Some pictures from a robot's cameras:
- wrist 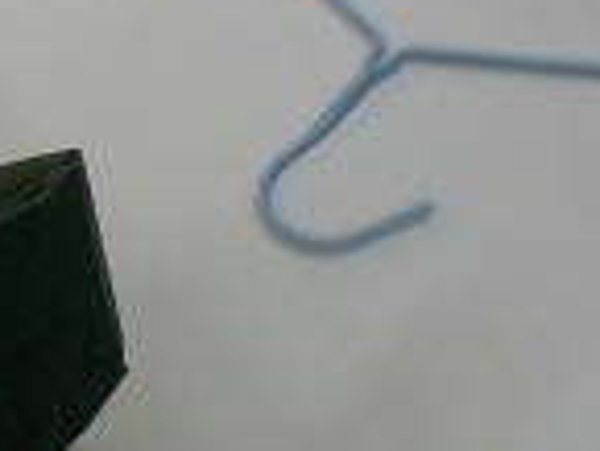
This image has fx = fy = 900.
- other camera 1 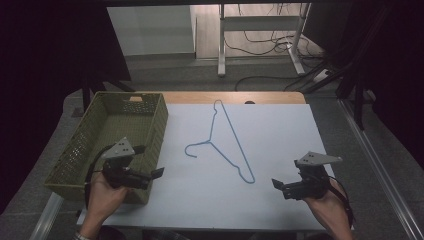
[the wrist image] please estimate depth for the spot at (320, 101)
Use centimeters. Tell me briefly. I'd estimate 34.7 cm.
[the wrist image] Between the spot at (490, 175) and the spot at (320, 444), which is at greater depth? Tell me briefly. The spot at (490, 175) lies farther out.
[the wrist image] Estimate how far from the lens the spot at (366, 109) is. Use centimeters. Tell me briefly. It's about 34.3 cm away.
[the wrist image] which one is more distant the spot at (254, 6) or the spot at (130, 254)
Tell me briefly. Farther: the spot at (254, 6)
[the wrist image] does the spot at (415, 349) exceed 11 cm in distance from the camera yes
